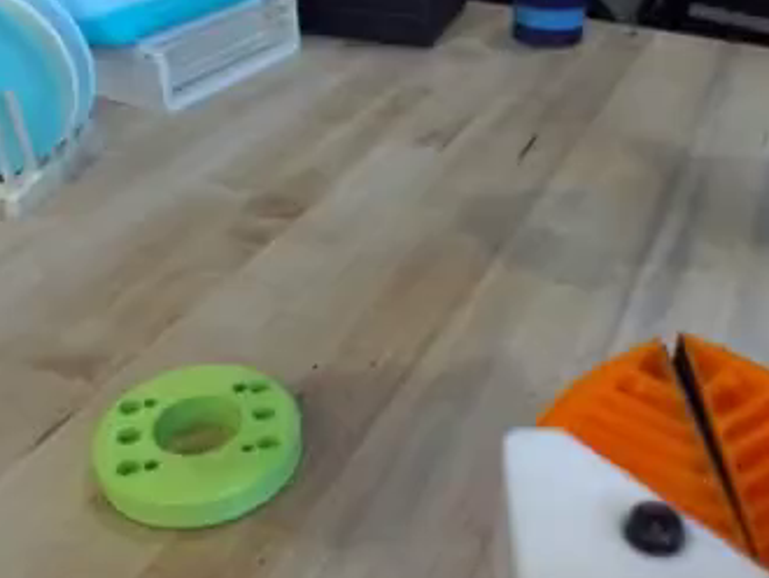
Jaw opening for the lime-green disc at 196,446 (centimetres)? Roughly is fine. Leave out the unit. 9
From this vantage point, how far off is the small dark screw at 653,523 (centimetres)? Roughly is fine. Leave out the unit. 11
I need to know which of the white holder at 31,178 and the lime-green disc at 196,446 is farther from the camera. white holder
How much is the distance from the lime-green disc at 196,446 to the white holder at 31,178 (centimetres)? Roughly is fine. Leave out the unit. 29
